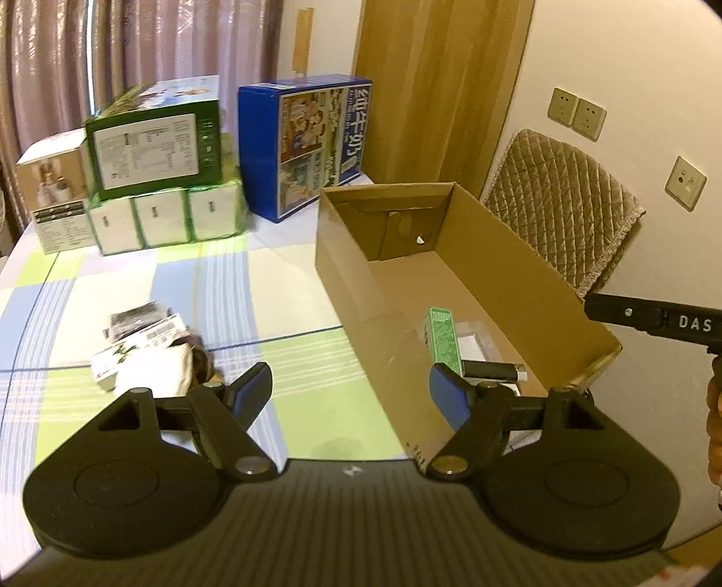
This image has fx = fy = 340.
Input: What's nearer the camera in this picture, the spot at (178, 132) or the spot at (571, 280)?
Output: the spot at (178, 132)
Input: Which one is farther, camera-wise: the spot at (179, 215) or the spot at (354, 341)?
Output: the spot at (179, 215)
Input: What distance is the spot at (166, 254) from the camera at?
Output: 0.473m
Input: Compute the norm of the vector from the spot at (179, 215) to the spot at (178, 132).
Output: 0.131m
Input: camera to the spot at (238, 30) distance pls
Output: 1.043m
